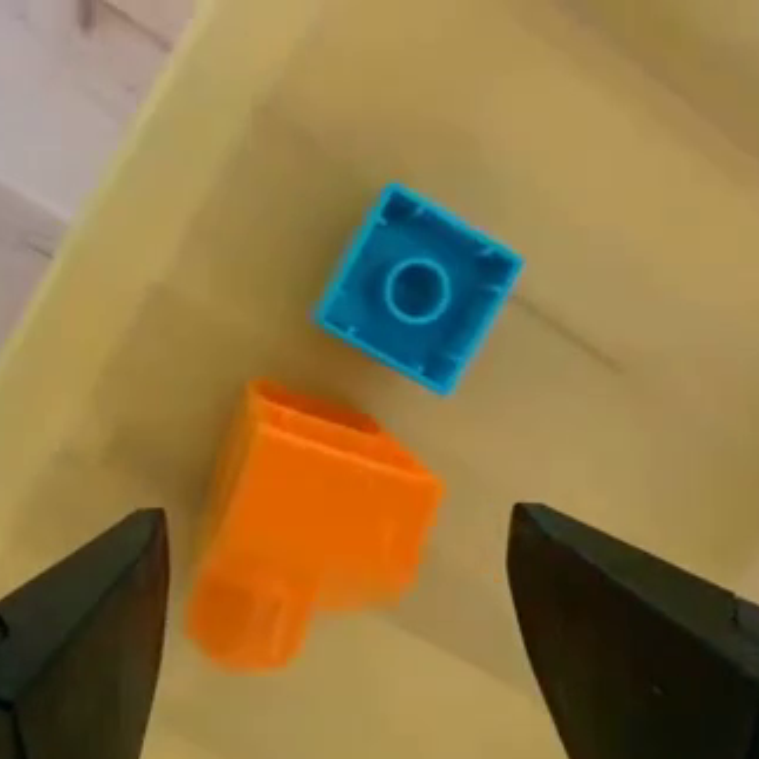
the blue block at (417, 290) L/R of the gripper - Right.
the blue block at (417, 290) range from camera - 16 cm.
the yellow bin at (710, 473) forward distance from tips along the approach axis - 8 cm.
left/right shift for the yellow bin at (710, 473) - Right 10 cm.
Cam-frame gripper up/down to face the blue block at (417, 290) - Up.
